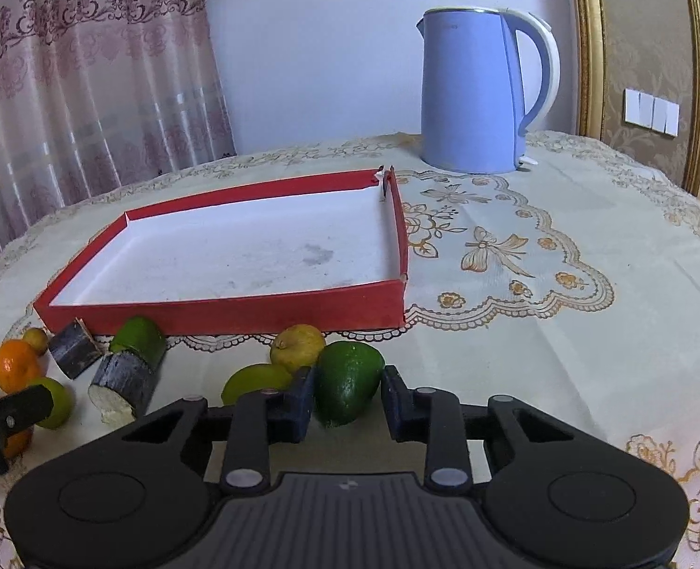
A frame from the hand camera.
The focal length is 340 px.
distance the surface at (564, 394) and the dark green avocado-shaped fruit at (348, 382)
Tell me briefly. approx 11.3 cm
distance the surface at (313, 186) and the surface at (336, 180)
Tell me briefly. approx 2.4 cm
distance the surface at (510, 410) and the surface at (266, 51)
Tell me briefly. approx 128.4 cm
distance the surface at (485, 65) and the surface at (345, 242)
Tell me briefly. approx 29.6 cm
Along the viewing direction, how far away is the surface at (345, 242)? Tell me briefly. Roughly 29.1 cm from the viewpoint.
